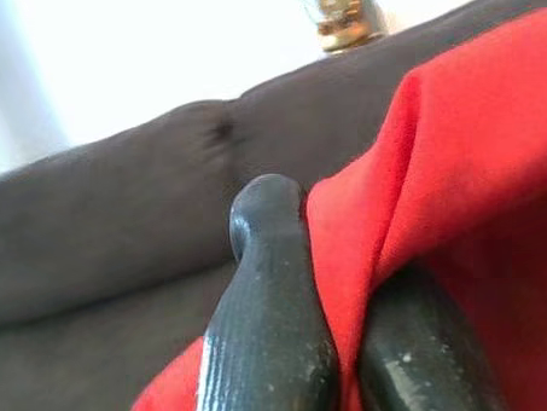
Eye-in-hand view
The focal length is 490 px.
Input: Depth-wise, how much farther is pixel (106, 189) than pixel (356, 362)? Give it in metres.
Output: approx. 0.569 m
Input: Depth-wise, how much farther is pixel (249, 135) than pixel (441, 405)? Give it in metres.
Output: approx. 0.553 m
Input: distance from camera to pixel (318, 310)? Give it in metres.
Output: approx. 0.058 m
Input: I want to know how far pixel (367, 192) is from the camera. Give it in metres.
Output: approx. 0.062 m
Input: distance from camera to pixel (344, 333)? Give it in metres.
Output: approx. 0.058 m
